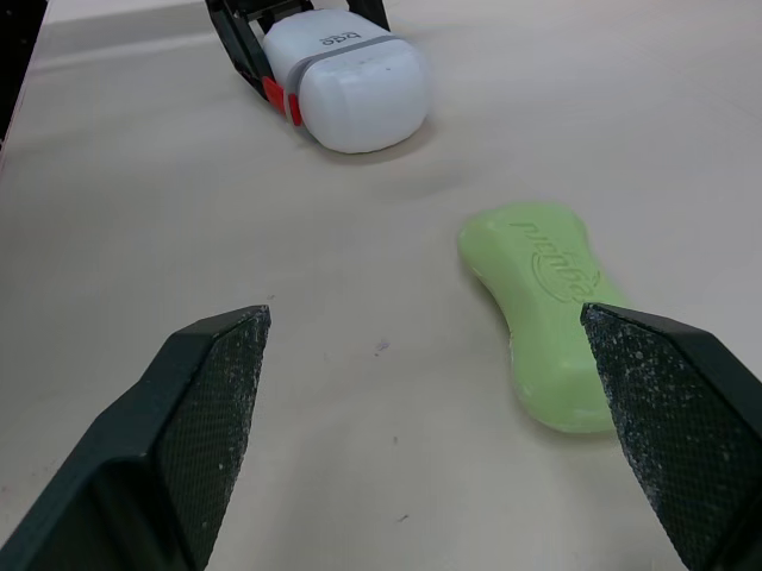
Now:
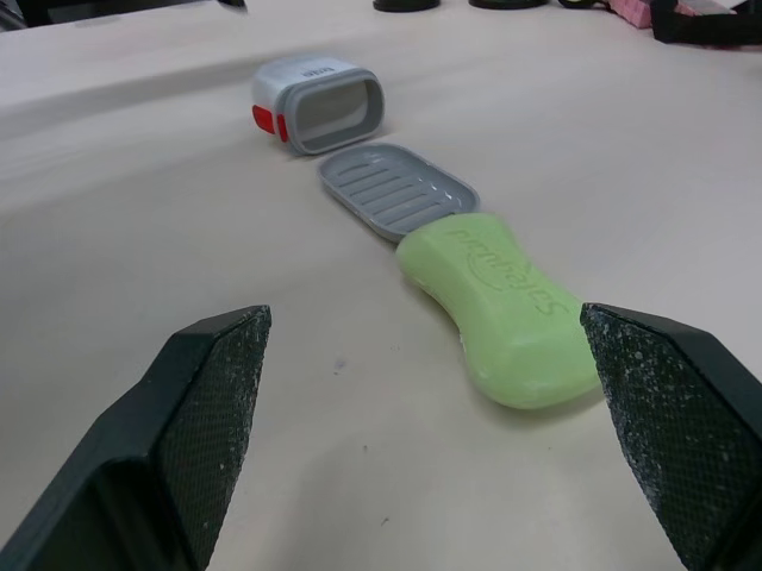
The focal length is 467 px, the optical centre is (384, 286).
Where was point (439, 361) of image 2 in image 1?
[484, 360]
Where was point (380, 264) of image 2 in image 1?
[438, 242]
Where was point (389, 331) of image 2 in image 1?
[438, 319]
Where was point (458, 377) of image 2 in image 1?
[501, 381]
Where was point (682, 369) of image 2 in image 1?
on the gripper
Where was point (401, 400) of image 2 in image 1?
[439, 397]
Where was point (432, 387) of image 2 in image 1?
[473, 387]
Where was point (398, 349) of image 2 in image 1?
[443, 340]
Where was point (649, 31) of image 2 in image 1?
out of view
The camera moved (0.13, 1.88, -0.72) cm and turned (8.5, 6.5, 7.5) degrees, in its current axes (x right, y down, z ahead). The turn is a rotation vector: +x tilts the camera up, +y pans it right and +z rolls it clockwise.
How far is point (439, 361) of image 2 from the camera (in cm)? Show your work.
Match in image 1: (484, 360)
Lens distortion: small
Corrected for the turn = (484, 360) rotated by (-8.5, -6.5, -7.5) degrees = (446, 420)
Disparity in y = 420 − 361 = 59 px
Pixels from centre = 420 − 286 = 134 px
Depth = (focal length × move down − pixels from centre × move ahead) / disparity = (467 × 1.88 − 134 × (-0.72)) / 59 = (877.96 − (-96.48)) / 59 = 974.44 / 59 = 16.5 cm
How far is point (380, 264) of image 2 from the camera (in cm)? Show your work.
Match in image 1: (438, 242)
Lens distortion: small
Corrected for the turn = (438, 242) rotated by (-8.5, -6.5, -7.5) degrees = (383, 308)
Disparity in y = 308 − 264 = 44 px
Pixels from centre = 308 − 286 = 22 px
Depth = (focal length × move down − pixels from centre × move ahead) / disparity = (467 × 1.88 − 22 × (-0.72)) / 44 = (877.96 − (-15.84)) / 44 = 893.8 / 44 = 20.3 cm
